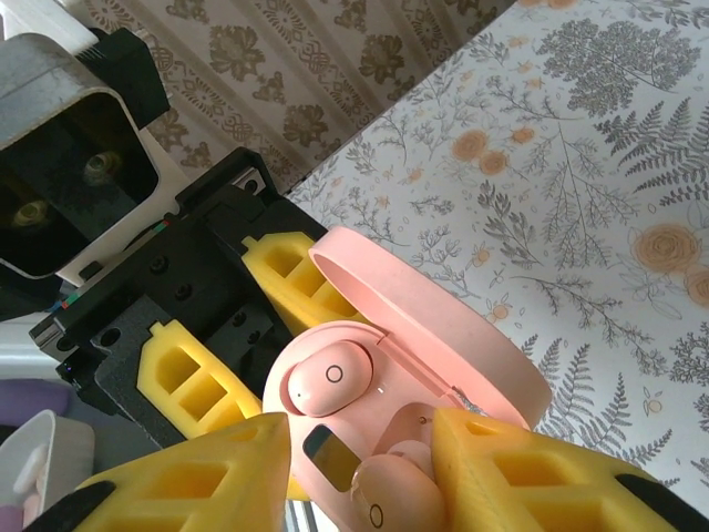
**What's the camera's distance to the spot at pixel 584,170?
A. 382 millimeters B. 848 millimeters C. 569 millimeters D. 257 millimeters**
A

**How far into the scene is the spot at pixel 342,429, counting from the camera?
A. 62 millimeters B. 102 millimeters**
B

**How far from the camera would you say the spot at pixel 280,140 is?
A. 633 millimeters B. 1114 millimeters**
A

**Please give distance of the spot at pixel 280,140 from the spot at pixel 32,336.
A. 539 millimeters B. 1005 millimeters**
A

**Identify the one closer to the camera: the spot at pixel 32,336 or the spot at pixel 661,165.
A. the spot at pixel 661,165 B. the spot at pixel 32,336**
B

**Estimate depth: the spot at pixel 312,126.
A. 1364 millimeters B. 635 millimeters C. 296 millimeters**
B

